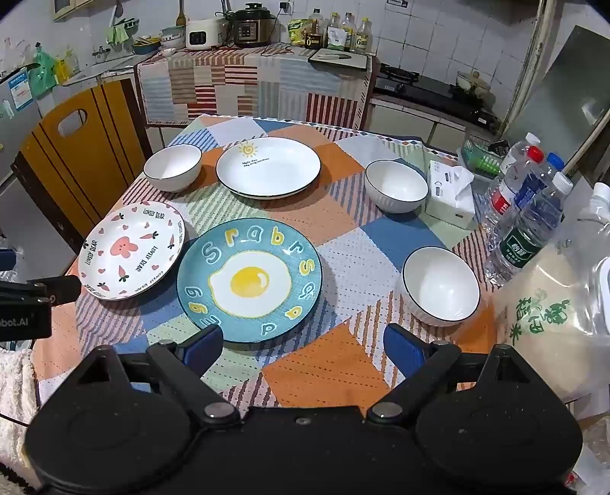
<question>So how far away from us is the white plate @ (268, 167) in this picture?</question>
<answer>54.5 centimetres.</answer>
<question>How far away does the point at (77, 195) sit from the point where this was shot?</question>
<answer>53.4 centimetres.</answer>
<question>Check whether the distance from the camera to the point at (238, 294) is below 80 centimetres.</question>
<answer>Yep.</answer>
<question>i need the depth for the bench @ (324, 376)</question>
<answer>32.4 centimetres.</answer>
